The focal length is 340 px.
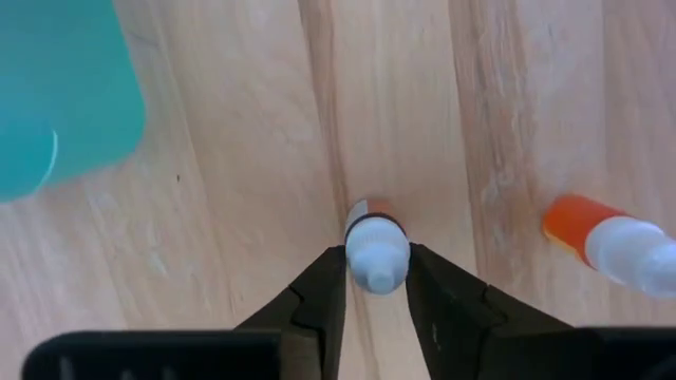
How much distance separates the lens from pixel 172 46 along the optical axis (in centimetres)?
12.0

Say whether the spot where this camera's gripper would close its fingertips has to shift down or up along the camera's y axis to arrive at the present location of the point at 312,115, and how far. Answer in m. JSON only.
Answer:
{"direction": "up", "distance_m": 0.047}

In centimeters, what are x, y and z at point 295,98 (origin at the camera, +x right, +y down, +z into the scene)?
(-1.6, -3.4, 12.1)

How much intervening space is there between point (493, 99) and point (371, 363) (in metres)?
0.11

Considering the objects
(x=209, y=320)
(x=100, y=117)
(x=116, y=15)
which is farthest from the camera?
(x=209, y=320)

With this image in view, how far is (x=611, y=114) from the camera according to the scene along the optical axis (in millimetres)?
117

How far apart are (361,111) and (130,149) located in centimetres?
8.4

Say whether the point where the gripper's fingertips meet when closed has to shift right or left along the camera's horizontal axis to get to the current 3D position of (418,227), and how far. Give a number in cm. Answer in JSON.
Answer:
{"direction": "right", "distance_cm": 1.9}

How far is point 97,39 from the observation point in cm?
10.5

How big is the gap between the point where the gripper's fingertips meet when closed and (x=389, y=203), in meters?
0.03

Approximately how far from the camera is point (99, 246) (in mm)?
136

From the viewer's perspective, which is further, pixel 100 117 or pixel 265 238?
pixel 265 238

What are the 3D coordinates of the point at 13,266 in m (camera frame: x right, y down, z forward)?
(-0.135, 0.030, 0.140)

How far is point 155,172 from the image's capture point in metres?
0.13

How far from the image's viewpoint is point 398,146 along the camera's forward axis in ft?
0.40

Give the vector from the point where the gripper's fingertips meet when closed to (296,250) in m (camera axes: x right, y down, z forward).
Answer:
(-0.027, 0.003, 0.023)

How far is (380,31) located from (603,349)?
0.11 meters

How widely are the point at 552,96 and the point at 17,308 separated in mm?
227

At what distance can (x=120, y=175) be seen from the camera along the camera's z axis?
0.13 meters

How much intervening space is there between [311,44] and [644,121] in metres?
0.12

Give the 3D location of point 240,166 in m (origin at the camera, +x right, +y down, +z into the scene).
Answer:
(-0.037, -0.010, 0.127)

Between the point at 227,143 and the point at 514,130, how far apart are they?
10.3 cm

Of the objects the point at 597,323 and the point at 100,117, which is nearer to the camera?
the point at 100,117

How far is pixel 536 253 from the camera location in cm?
12.8

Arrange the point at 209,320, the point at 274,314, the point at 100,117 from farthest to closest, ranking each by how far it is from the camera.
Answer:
the point at 209,320 > the point at 100,117 > the point at 274,314

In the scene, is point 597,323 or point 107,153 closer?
point 107,153

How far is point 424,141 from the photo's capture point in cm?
12.2
